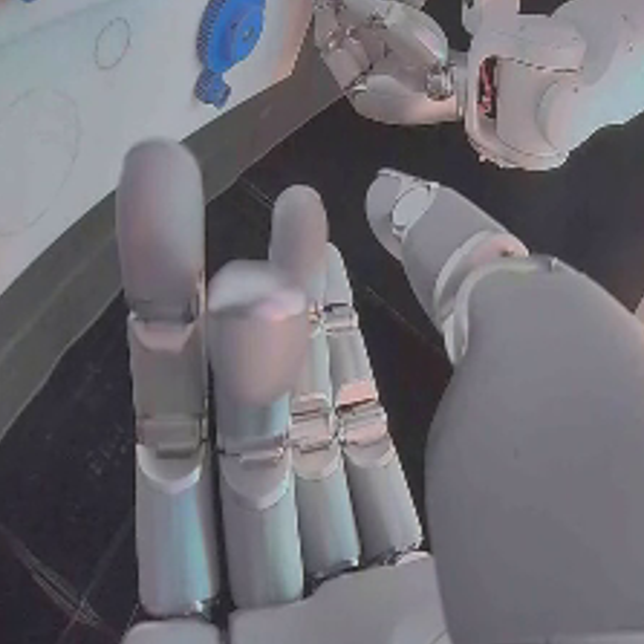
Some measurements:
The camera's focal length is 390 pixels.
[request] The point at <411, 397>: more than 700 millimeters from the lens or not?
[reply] Yes.
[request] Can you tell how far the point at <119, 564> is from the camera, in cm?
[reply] 72.5 centimeters.
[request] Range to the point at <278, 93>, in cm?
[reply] 43.9 centimeters.
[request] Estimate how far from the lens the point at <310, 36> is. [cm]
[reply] 40.4 centimeters.
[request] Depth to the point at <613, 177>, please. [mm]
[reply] 747 millimeters.
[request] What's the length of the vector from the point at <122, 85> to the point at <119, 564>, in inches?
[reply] 30.7 inches.
